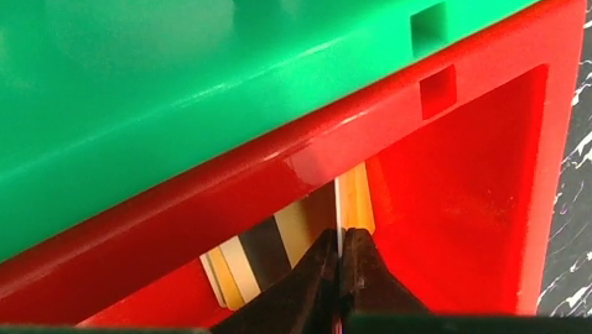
Input: How far into the scene is the surface at 6,286, counting from the camera? Tell me briefly.
Output: Roughly 6.1 cm from the viewpoint.
Input: Need to know if the surface at 226,295 is further from the camera than the surface at 565,324.
Output: Yes
Input: What's the spatial distance between the surface at 226,295 and the surface at 565,324? Tell me briefly.
Output: ~15.8 cm
Input: Which is at a greater distance from the camera, the surface at 55,12 or the surface at 235,93? Tell me briefly.
Output: The surface at 55,12, it's more distant.
